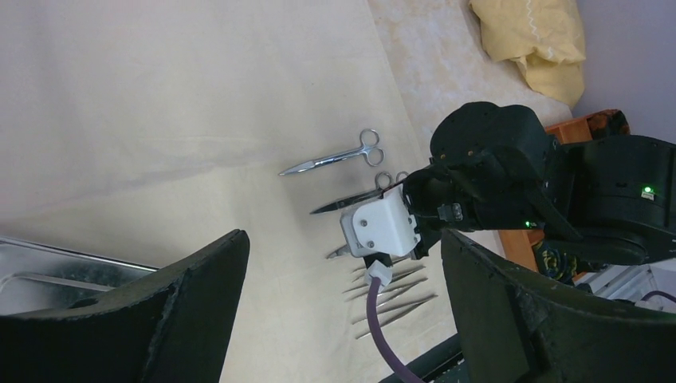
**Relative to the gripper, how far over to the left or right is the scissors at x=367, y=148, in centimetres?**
Right by 3.3 centimetres

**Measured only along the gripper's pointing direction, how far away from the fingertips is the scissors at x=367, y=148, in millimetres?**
288 millimetres

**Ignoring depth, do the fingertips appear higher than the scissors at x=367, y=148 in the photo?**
No

